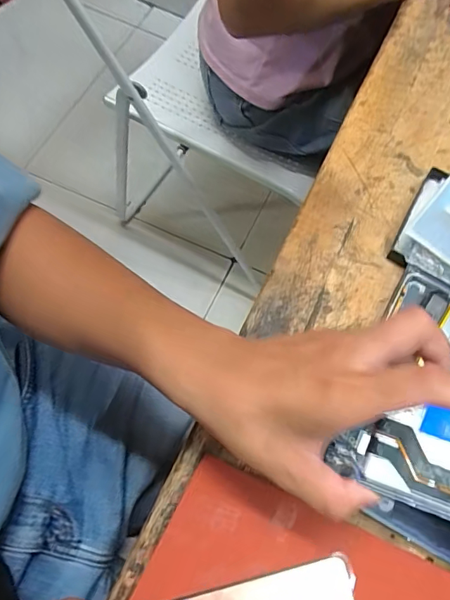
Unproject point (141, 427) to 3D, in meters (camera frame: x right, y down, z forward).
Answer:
(-0.085, 0.136, 0.496)

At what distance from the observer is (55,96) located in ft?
4.462

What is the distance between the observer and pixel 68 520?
454 mm

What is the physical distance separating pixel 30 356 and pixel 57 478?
5.03 inches

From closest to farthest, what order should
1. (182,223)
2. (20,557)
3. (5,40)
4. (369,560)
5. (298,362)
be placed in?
(298,362)
(369,560)
(20,557)
(182,223)
(5,40)

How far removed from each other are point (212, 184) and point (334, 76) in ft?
1.762

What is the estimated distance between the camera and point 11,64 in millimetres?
1361

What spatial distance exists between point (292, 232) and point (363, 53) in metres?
0.350

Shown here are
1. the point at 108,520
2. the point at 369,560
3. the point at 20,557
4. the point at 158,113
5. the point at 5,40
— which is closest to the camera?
the point at 369,560

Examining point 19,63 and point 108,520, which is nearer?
point 108,520

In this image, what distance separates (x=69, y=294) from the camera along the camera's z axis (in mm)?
332

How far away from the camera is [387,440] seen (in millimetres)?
256

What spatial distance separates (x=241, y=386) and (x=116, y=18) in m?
1.427

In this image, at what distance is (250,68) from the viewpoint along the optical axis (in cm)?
64.8

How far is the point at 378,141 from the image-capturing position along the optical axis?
44.1 centimetres

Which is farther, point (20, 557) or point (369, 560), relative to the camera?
point (20, 557)

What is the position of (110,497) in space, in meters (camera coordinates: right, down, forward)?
(-0.114, 0.203, 0.477)

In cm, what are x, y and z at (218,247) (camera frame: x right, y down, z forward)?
(-0.9, -12.4, 116.2)

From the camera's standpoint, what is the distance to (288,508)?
30.9 cm

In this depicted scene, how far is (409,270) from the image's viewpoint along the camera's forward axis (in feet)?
1.216

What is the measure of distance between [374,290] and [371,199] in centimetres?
9.1

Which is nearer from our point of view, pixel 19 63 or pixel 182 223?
pixel 182 223

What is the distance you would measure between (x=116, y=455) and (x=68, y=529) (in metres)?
0.078
